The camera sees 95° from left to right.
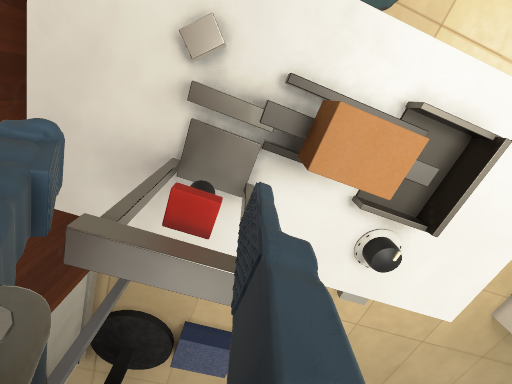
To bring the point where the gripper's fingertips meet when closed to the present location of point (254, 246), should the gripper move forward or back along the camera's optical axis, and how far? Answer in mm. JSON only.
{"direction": "back", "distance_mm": 59}

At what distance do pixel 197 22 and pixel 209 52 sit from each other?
42 mm

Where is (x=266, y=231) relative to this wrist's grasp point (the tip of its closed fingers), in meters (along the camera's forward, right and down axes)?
(-0.059, 0.010, 0.008)

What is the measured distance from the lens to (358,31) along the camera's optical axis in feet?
1.298

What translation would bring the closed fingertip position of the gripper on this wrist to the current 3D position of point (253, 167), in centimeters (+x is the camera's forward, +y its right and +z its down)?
(34.0, 0.1, -5.7)

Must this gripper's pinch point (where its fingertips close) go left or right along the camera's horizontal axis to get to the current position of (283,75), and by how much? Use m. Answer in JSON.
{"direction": "right", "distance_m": 0.055}

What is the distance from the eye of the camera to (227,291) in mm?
225

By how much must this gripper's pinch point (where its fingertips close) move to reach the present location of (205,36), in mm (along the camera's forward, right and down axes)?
(226, -74, -252)

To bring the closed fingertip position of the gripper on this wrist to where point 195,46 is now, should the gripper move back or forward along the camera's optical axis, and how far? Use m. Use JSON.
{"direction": "forward", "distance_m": 0.231}

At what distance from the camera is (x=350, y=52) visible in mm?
407

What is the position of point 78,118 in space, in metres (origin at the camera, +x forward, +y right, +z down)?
(0.442, -0.333, -0.138)

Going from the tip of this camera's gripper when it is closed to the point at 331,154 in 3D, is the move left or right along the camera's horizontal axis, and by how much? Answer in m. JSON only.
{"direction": "right", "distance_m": 0.111}

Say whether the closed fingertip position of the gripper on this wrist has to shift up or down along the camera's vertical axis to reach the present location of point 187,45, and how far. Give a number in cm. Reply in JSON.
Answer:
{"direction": "up", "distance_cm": 24.0}

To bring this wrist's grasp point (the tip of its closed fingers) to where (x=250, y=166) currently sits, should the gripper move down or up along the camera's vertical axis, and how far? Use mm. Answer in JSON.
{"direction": "up", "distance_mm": 58}

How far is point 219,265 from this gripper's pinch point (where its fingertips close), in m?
0.100

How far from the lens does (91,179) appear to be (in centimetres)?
48.8

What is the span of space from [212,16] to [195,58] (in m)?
0.065

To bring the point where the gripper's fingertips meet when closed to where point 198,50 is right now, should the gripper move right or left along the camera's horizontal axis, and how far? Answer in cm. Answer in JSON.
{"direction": "left", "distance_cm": 8.7}

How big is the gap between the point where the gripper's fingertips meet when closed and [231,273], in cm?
10.1

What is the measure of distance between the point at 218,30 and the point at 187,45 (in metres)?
0.054
